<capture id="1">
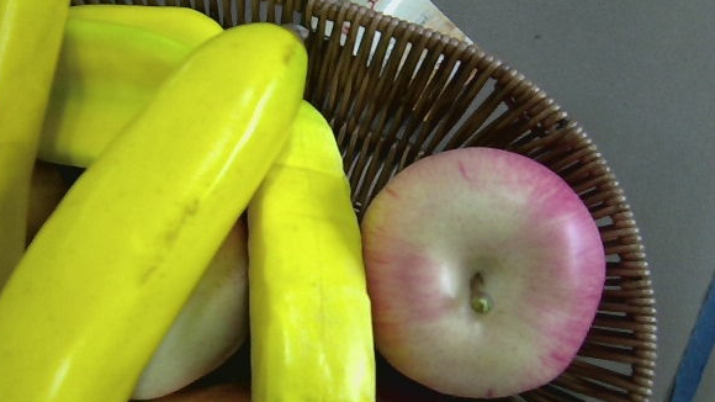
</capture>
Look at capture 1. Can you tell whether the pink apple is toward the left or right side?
Right

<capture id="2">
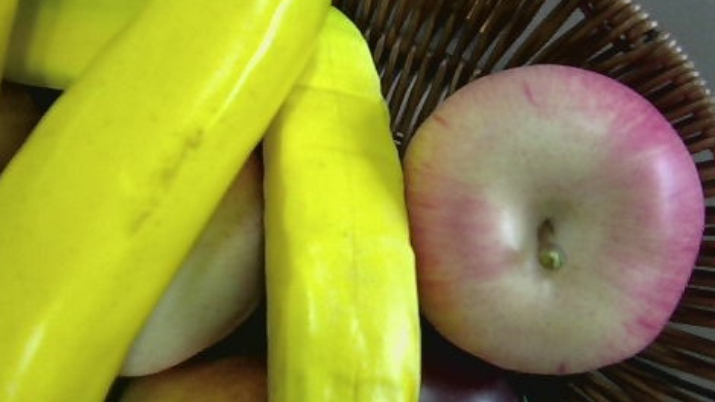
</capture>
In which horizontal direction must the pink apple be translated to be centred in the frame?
Left

